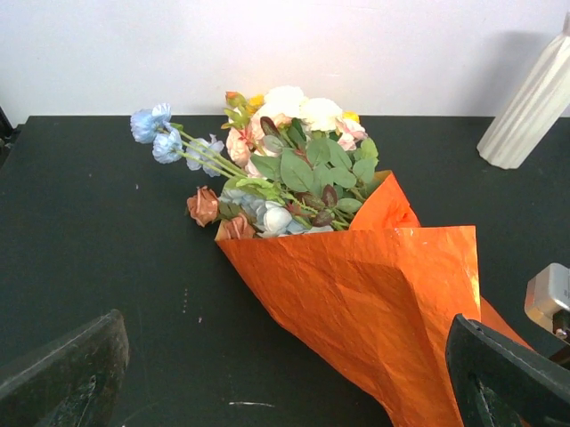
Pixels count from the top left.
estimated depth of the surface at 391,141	64.3 cm.
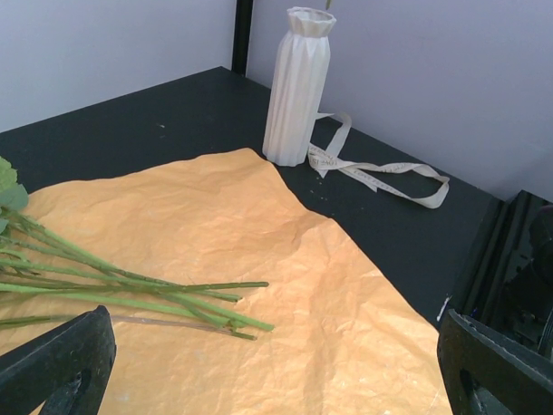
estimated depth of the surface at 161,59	76.4 cm.
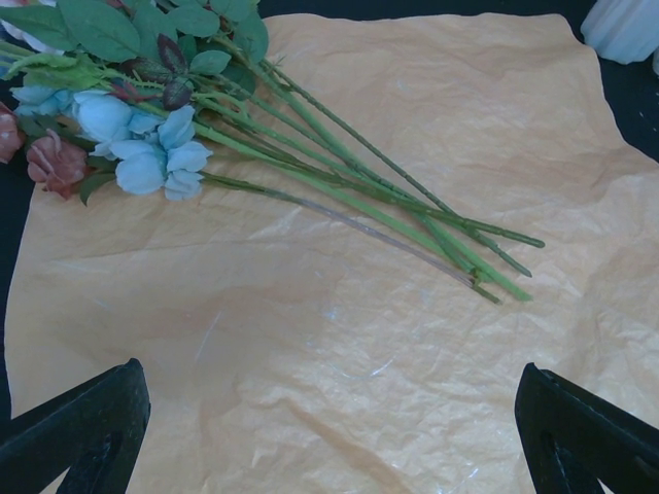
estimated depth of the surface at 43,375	27.0 cm.
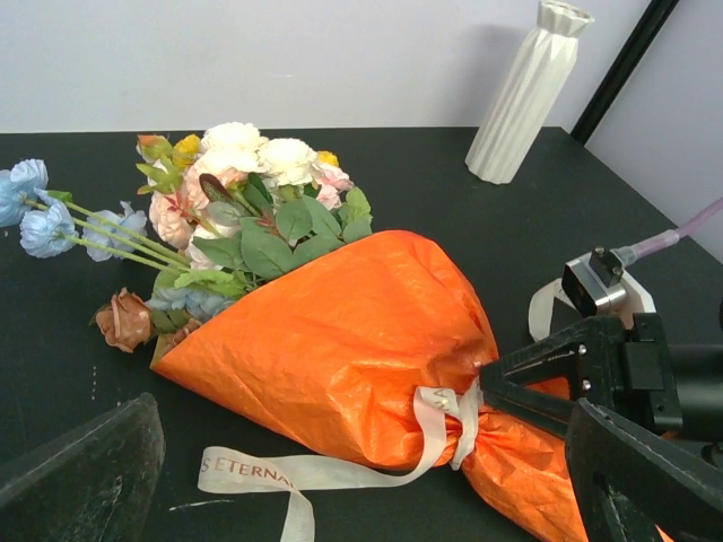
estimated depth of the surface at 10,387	33.0 cm.
